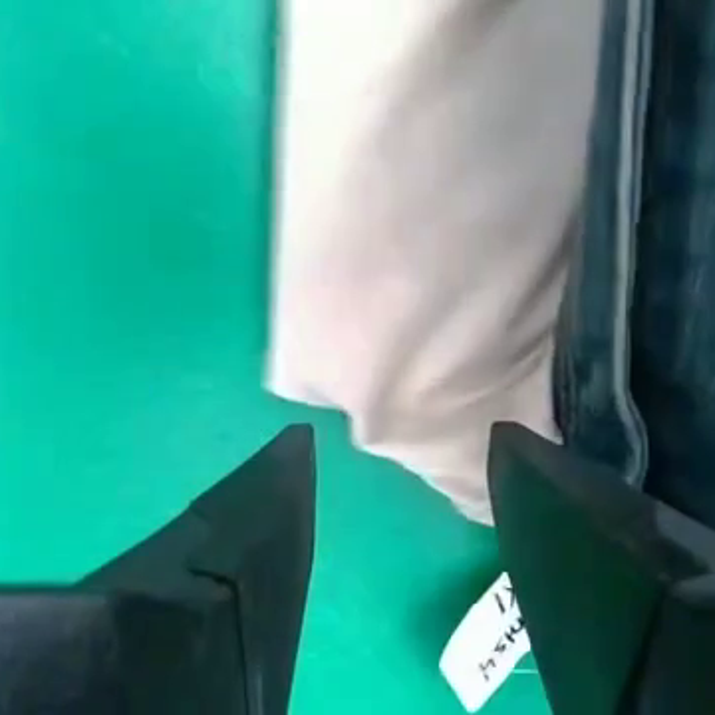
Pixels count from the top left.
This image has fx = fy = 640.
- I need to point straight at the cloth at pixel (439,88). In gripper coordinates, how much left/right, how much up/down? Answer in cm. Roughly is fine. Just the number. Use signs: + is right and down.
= (1, -6)
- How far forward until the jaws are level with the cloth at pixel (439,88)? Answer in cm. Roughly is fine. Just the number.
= 6
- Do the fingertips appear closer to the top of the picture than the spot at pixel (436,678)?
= yes
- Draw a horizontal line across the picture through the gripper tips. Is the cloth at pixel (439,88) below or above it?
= above
